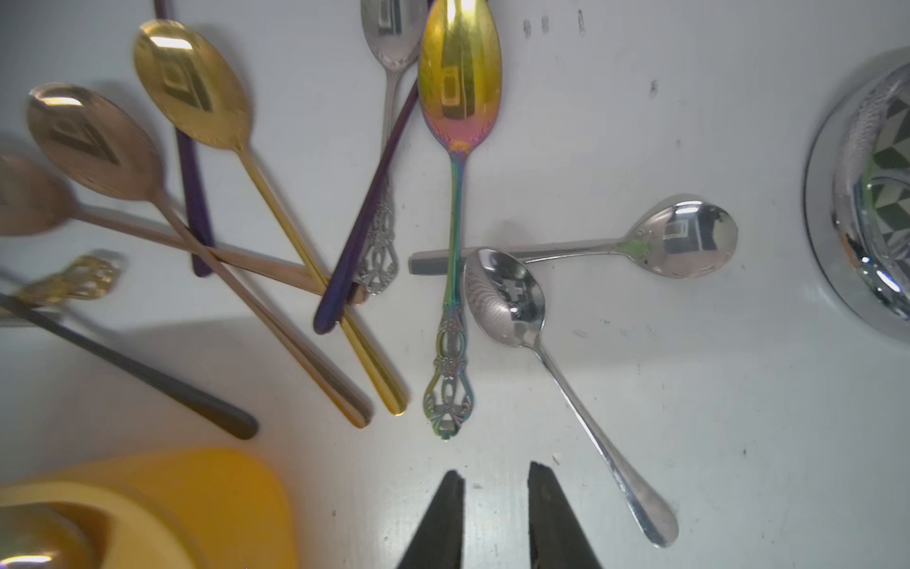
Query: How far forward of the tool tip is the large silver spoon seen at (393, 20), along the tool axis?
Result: 153 mm.
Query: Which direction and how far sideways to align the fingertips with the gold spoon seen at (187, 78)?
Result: From here, 146 mm left.
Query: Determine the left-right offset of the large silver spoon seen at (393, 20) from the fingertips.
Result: I'd say 48 mm left.
